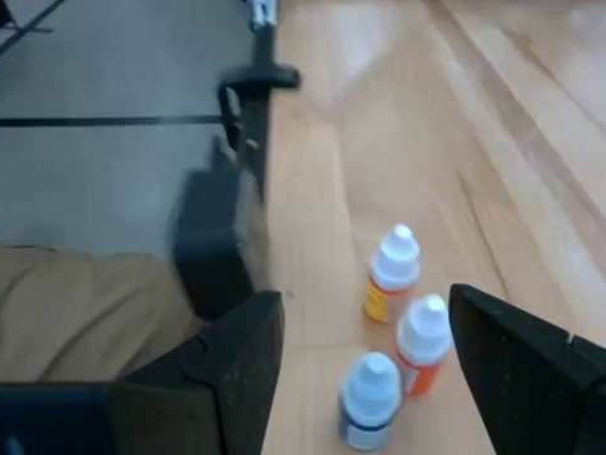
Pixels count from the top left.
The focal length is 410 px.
If the image is revealed gradually from the bottom up, which of the white cap at (370,392) or the white-capped bottle at (395,263) appears first?
the white cap
If you index the photo as a matrix with rows counted from the top, does the white-capped bottle at (395,263) sit in an earlier row than the white cap at (370,392)?
yes
To slip past the white-capped bottle at (395,263) without contact, should the gripper travel along the left or right part of the frame?
left
